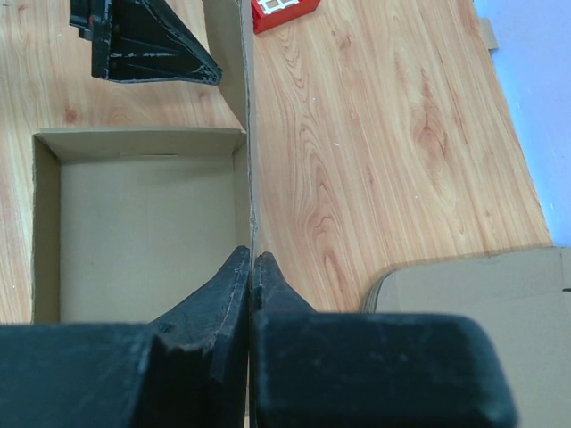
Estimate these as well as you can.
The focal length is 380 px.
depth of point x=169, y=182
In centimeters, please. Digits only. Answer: 40.5
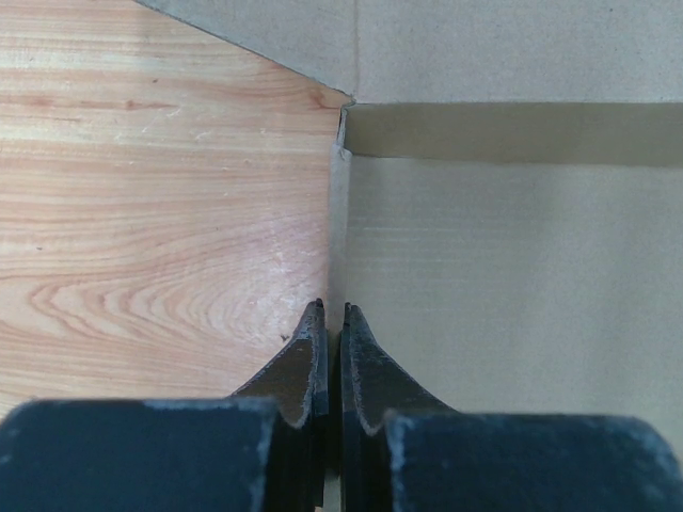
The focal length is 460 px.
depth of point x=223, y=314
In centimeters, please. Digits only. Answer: 19.1
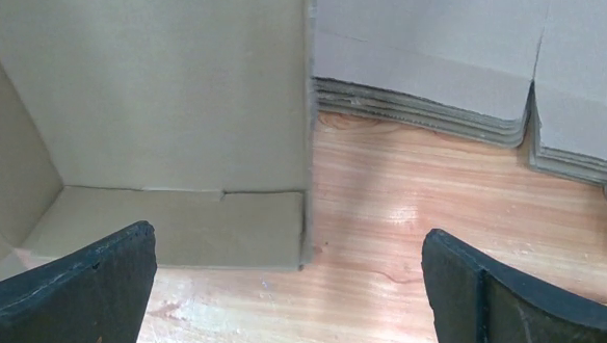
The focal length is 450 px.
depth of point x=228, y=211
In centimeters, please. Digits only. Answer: 30.7
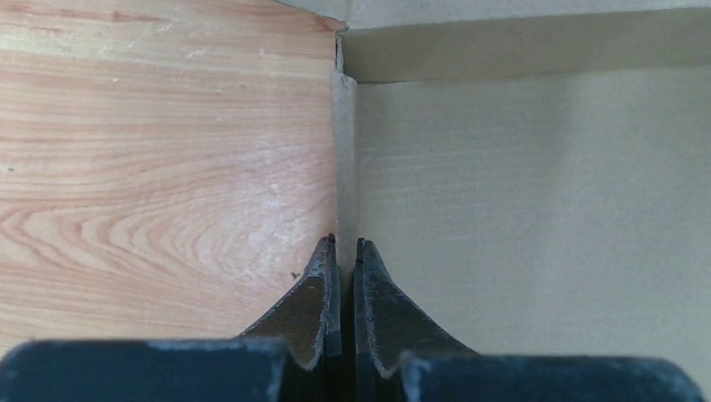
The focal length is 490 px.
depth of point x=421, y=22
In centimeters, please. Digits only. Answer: 11.9
